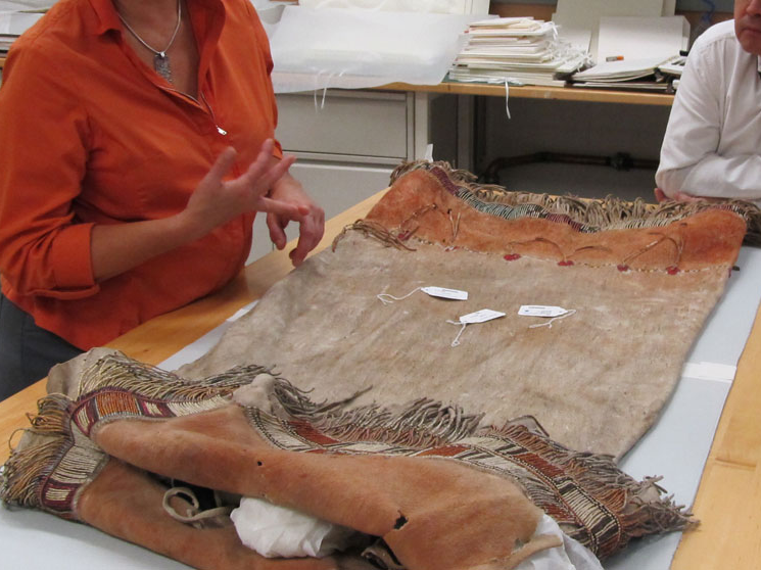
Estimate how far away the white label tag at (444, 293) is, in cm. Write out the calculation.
Edges: (420, 289), (468, 297)
Actual size ≈ 7.3 cm
Size in the image = √((468 - 420)² + (297 - 289)²) = 49 px
Focal length ≈ 1030 px
Distance = focal length · actual size / size in the image = 1030 · 7.3 / 49 = 153.4 cm
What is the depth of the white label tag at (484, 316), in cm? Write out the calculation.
Edges: (460, 323), (502, 312)
Actual size ≈ 6.2 cm
Size in the image = √((502 - 460)² + (323 - 312)²) = 43 px
Distance = focal length · actual size / size in the image = 1030 · 6.2 / 43 = 148.5 cm
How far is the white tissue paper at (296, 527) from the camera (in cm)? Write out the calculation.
Edges: (231, 512), (344, 549)
Actual size ≈ 9.7 cm
Size in the image = √((344 - 231)² + (549 - 512)²) = 119 px
Distance = focal length · actual size / size in the image = 1030 · 9.7 / 119 = 84.0 cm
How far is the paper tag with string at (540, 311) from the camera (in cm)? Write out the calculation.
Edges: (518, 309), (568, 312)
Actual size ≈ 7.2 cm
Size in the image = √((568 - 518)² + (312 - 309)²) = 50 px
Distance = focal length · actual size / size in the image = 1030 · 7.2 / 50 = 148.3 cm
